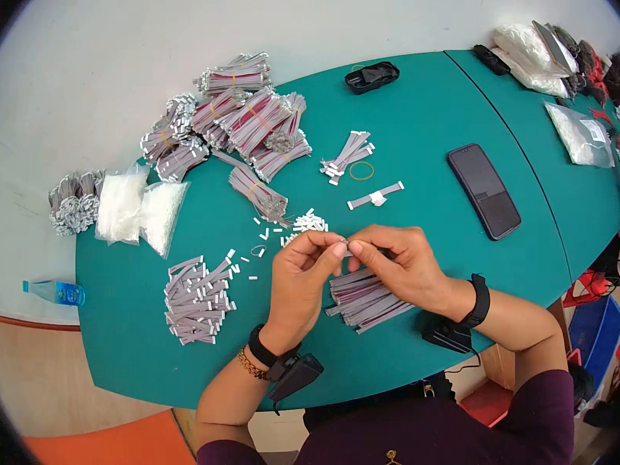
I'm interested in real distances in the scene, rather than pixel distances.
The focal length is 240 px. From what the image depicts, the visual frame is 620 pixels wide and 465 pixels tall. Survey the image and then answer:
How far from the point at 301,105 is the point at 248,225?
214 mm

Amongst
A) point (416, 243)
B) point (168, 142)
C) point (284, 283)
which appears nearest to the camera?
point (416, 243)

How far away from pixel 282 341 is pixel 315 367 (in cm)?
4.6

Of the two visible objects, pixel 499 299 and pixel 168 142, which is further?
pixel 168 142

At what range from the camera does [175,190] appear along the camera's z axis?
0.402 meters

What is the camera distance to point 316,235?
0.254 m

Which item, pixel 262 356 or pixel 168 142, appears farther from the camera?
pixel 168 142

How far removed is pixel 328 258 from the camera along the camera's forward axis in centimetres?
23.6

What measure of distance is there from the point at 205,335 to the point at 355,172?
359 millimetres

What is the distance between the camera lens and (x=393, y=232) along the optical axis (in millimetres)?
218

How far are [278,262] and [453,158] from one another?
0.313 metres

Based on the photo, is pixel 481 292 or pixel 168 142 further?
pixel 168 142

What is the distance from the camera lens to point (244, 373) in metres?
0.257

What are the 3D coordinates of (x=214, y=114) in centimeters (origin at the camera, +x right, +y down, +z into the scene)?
(-15.1, -18.2, 31.9)

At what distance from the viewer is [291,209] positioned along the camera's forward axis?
0.366m

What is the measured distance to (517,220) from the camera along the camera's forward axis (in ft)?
0.903

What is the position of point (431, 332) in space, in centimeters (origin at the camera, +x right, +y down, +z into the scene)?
(14.7, 12.3, 24.4)

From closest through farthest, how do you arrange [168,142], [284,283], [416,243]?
[416,243] < [284,283] < [168,142]

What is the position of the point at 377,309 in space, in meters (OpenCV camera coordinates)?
(0.087, 0.101, 0.292)

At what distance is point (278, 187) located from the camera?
0.382 meters

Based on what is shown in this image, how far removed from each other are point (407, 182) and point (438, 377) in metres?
0.424

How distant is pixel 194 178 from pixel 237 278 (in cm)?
22.5

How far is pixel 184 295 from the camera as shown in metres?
0.342
